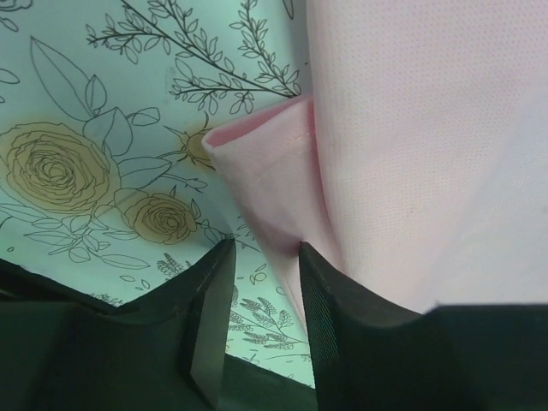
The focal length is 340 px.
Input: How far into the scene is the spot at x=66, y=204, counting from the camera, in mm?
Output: 128 millimetres
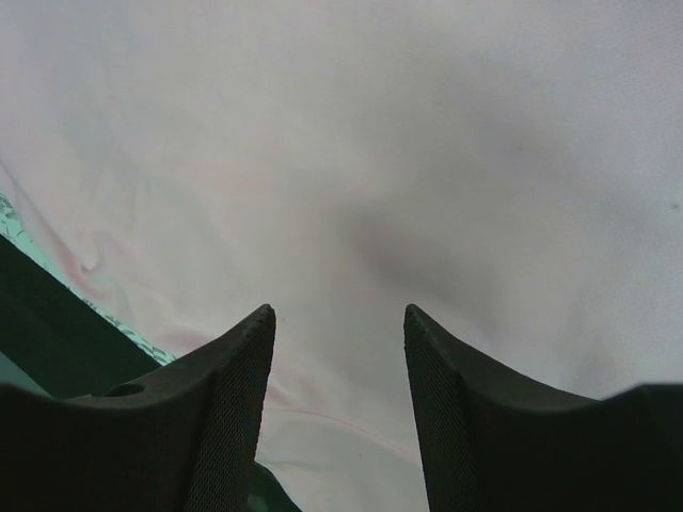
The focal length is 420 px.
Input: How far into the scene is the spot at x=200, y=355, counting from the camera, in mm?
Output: 96 millimetres
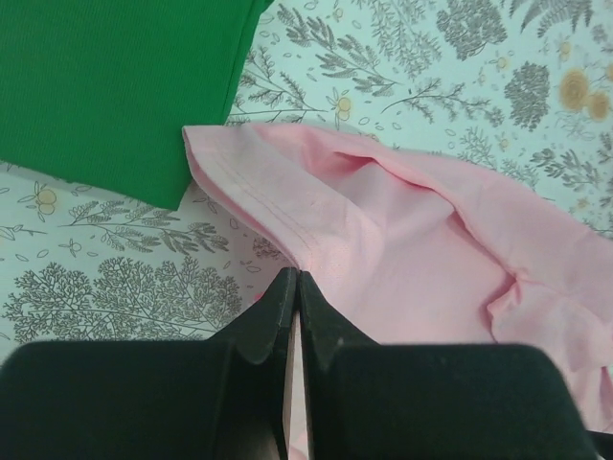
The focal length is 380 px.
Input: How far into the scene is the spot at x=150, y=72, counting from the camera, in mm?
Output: 231 millimetres
